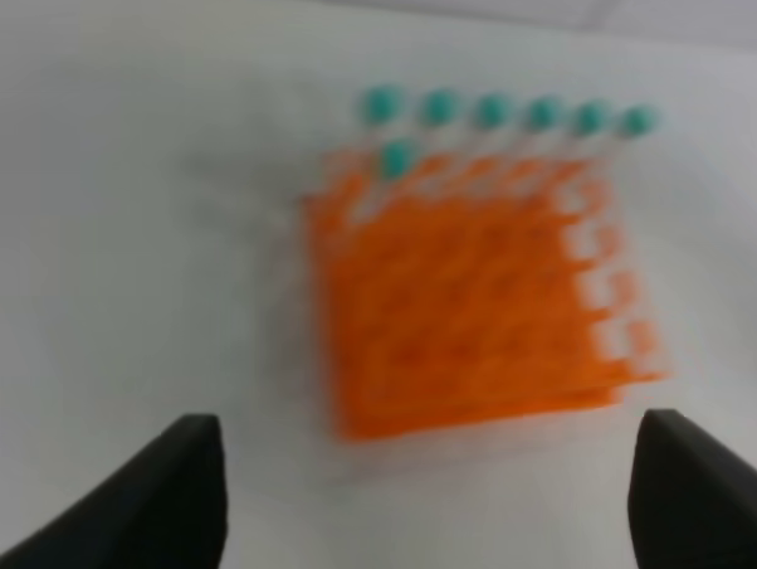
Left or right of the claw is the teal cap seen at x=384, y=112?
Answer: Should be left.
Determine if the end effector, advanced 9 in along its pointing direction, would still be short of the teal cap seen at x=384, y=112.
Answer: Yes
